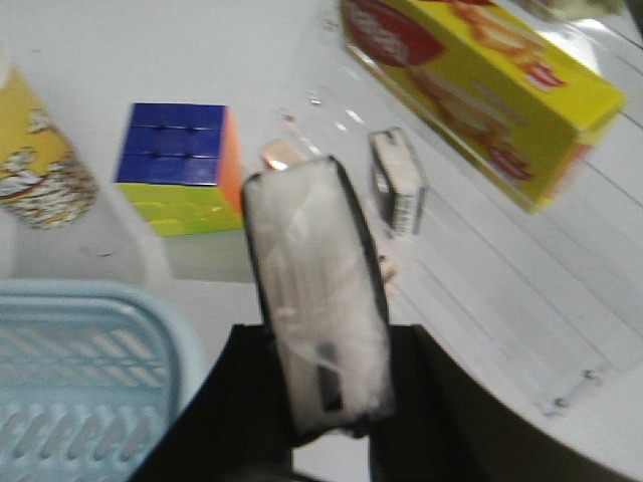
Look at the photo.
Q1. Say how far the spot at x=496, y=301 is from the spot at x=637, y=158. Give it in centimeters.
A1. About 23.3cm, straight-line.

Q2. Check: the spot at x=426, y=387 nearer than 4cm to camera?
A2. No.

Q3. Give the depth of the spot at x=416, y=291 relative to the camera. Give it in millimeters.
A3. 462mm, roughly.

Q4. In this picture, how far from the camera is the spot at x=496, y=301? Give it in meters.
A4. The spot at x=496, y=301 sits about 0.456m away.

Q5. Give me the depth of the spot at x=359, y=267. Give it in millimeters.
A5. Maybe 91mm.

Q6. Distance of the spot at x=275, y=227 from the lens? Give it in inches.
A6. Looks like 3.7in.

